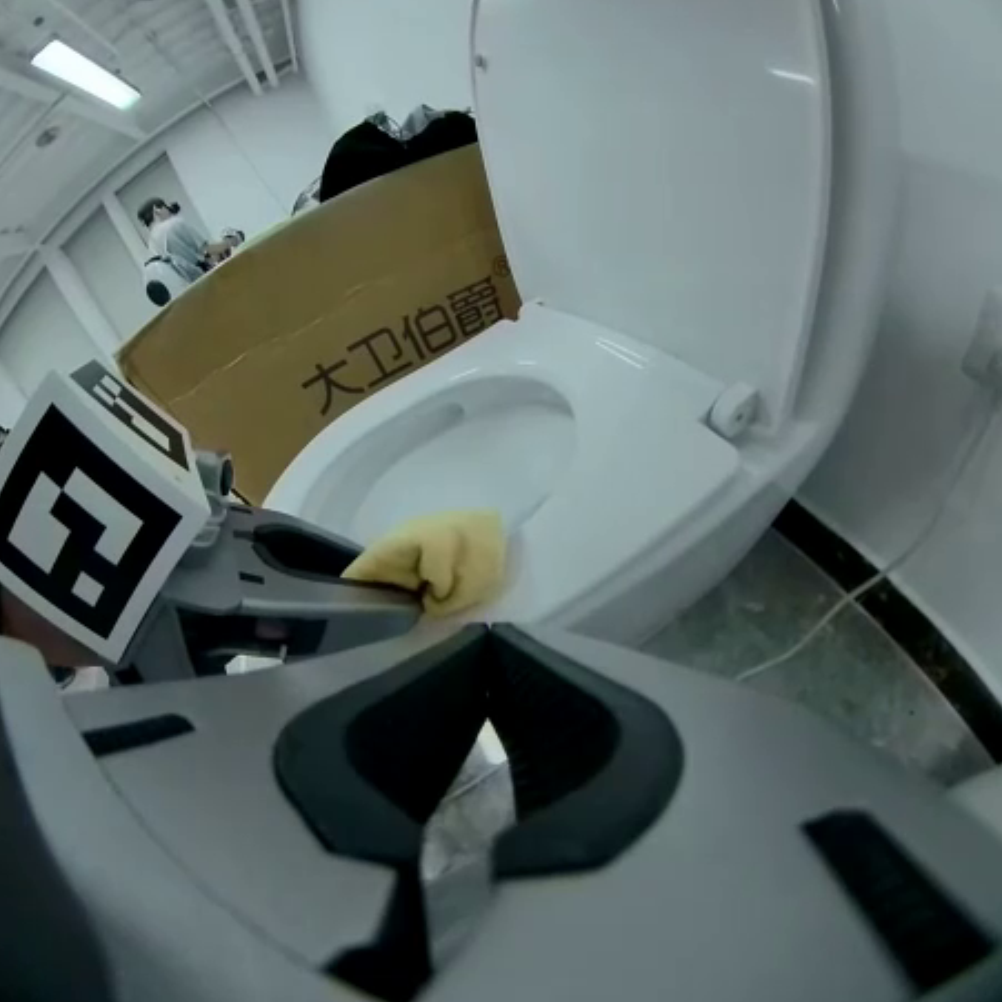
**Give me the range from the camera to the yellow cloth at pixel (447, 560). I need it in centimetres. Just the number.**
16.6

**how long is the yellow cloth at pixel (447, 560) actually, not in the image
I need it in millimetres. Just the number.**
82

